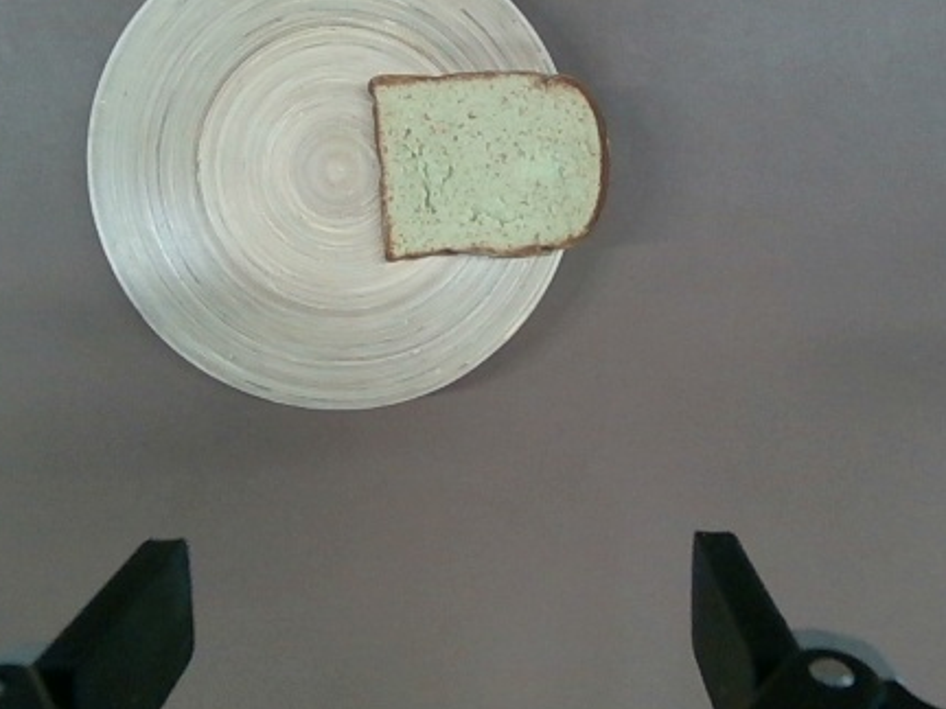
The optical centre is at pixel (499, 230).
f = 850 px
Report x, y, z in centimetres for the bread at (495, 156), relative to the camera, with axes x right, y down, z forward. (-0.2, -4.4, 50.9)
